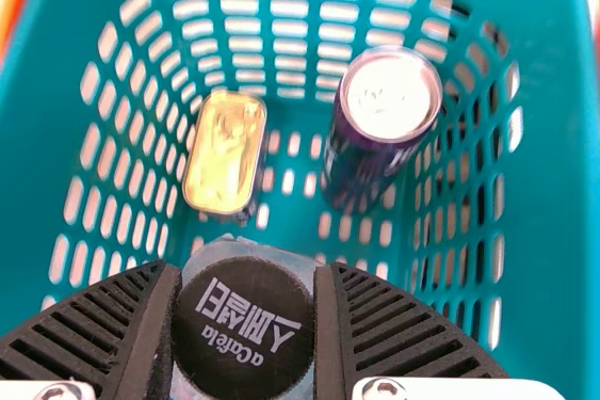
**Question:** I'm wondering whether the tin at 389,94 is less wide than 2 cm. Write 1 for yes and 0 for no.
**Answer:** 0

